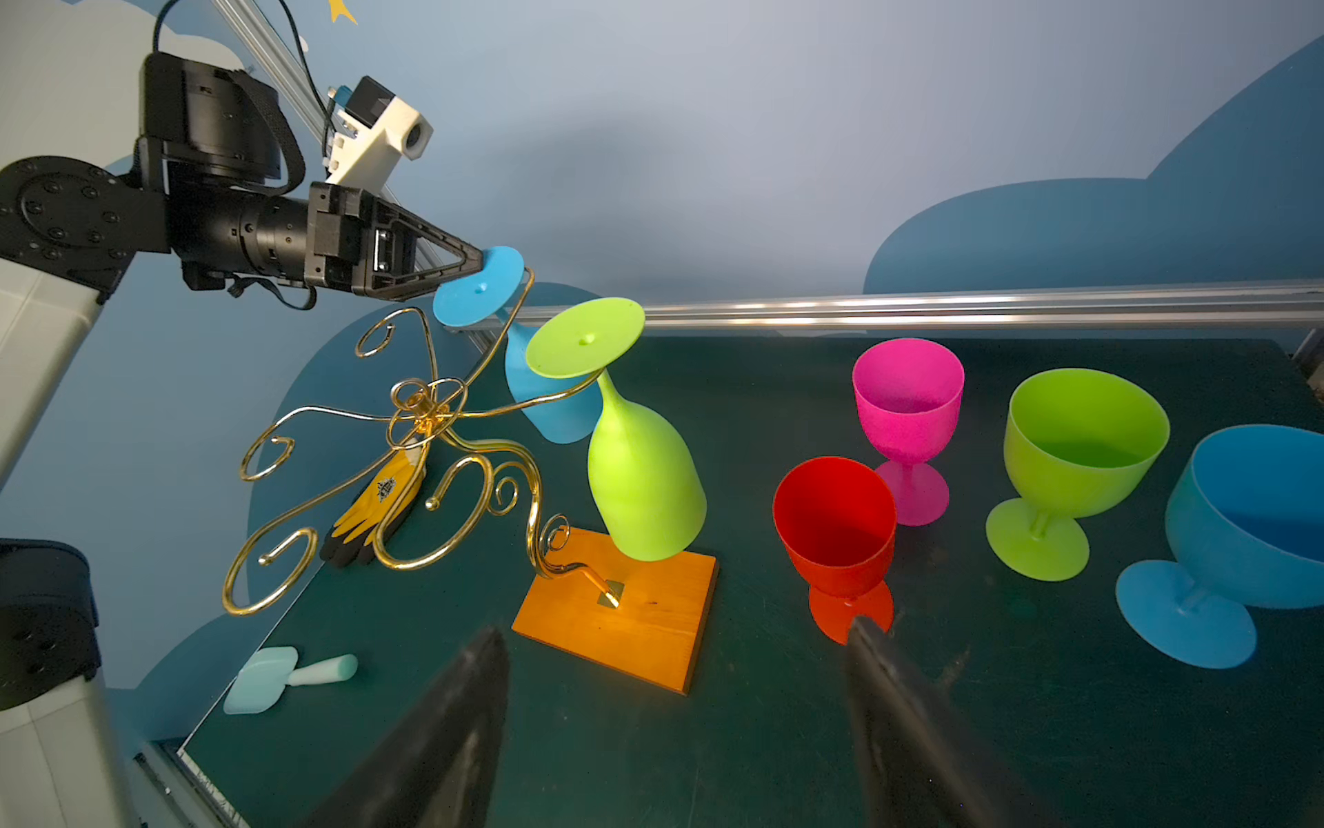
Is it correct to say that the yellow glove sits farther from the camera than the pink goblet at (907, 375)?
Yes
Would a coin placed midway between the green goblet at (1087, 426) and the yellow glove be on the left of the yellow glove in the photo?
No
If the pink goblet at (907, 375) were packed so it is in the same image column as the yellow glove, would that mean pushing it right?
No
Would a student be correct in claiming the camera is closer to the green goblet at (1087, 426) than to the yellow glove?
Yes
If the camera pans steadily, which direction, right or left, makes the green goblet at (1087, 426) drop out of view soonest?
Left
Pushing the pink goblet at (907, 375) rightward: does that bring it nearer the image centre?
No
